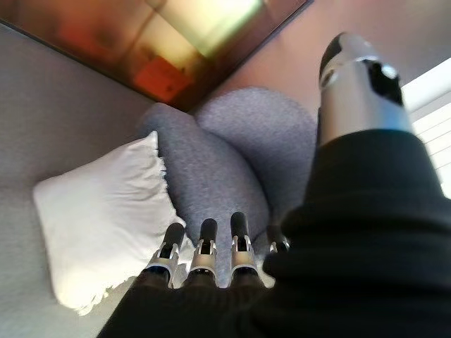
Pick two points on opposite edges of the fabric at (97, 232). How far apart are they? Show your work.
Physical size ≈ 34.8 cm
Opposite edges: (47, 255), (170, 200)
Size in pixels = sqrt((170 - 47)^2 + (255 - 200)^2) = 135 px
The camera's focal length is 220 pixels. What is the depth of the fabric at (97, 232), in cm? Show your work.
Distance from the camera = focal length * physical size / size in pixels = 220 * 34.8 / 135 = 56.7 cm
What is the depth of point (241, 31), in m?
1.29
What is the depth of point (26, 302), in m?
0.52
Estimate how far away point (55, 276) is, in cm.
55.7
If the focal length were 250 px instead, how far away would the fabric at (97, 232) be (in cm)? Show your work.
Distance from the camera = focal length * physical size / size in pixels = 250 * 34.8 / 135 = 64.4 cm
